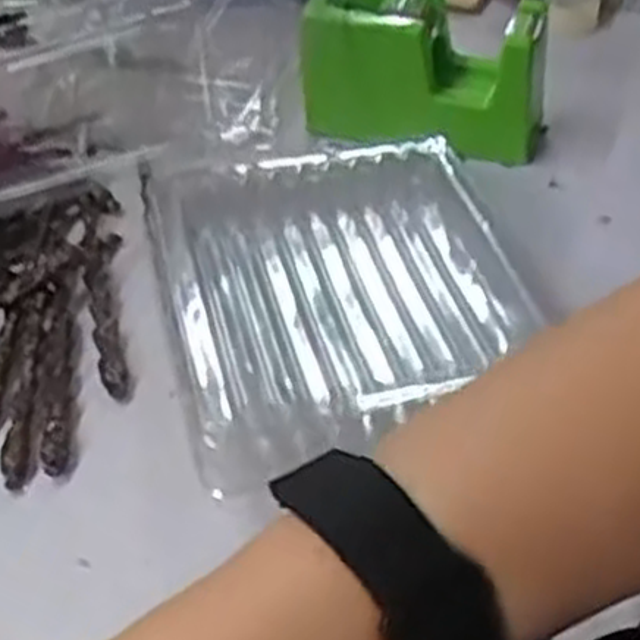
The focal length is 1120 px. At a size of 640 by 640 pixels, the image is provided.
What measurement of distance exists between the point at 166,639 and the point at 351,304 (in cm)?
24.1

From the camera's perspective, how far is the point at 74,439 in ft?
1.57

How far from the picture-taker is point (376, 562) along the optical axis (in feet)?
0.87

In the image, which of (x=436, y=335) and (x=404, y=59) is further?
(x=404, y=59)

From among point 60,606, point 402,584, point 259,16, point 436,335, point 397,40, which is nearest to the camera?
point 402,584

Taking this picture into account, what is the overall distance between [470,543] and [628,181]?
0.37 metres

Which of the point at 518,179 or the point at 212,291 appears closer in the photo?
the point at 212,291

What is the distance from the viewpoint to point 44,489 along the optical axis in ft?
1.51

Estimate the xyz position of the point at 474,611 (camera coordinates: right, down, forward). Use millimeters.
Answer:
(38, 71, 271)

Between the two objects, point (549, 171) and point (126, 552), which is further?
point (549, 171)

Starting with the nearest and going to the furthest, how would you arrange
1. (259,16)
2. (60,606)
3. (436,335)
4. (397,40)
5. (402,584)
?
(402,584) < (60,606) < (436,335) < (397,40) < (259,16)

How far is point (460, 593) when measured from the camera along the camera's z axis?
10.48 inches

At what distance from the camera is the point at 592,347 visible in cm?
29.1

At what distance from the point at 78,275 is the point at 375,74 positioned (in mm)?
189

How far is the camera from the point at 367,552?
10.50 inches

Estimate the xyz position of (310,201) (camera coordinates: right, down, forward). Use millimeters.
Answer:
(-4, -56, 542)

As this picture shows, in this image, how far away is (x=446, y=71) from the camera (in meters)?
0.61

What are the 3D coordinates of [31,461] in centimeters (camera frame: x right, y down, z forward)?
(-11.6, 5.7, 46.4)

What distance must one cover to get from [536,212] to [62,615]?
31.1 cm

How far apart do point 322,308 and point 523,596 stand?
0.23 meters

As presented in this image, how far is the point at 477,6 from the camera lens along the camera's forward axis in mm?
748

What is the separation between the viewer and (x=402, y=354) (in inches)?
18.49
